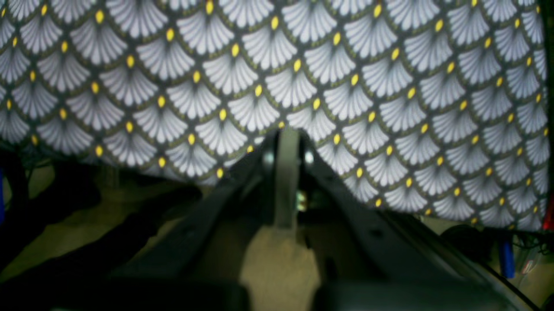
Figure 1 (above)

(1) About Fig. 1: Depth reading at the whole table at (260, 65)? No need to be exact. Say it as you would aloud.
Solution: Fifteen centimetres
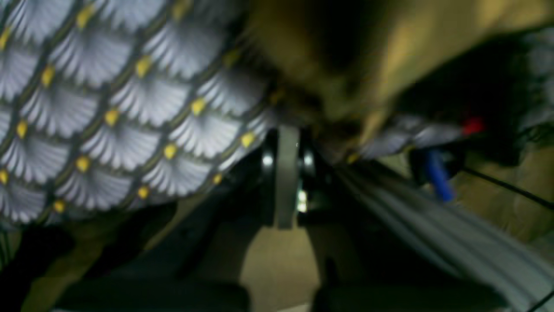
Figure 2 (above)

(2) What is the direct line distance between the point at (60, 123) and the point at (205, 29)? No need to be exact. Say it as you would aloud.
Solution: Eight centimetres
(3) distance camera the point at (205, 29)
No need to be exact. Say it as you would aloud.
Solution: Ten centimetres
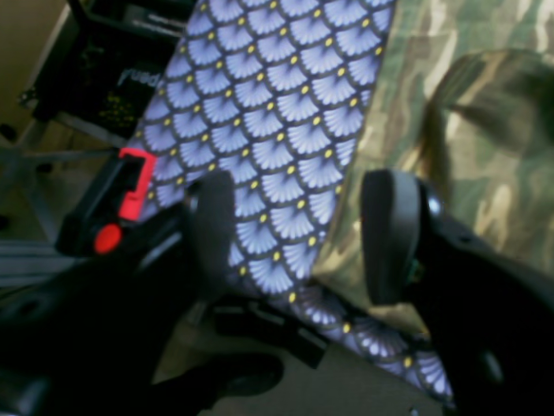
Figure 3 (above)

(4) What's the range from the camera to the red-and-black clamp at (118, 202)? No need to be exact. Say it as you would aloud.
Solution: Twenty-five centimetres
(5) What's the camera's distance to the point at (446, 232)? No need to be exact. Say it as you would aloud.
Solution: Eight centimetres
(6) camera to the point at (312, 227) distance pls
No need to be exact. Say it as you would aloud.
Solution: Twenty-one centimetres
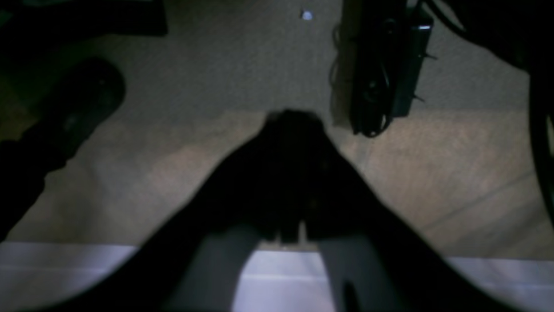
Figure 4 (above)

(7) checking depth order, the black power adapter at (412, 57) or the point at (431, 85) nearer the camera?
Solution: The black power adapter at (412, 57)
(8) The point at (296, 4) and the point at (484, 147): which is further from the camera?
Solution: The point at (484, 147)
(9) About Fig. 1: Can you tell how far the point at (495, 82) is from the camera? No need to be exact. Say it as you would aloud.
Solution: Fifteen centimetres
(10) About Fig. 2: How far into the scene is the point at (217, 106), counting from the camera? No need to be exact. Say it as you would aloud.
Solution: Eleven centimetres
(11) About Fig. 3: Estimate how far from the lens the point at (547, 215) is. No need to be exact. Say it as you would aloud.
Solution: Sixteen centimetres
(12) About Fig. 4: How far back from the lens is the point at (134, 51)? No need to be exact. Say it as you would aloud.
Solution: Sixty-six centimetres
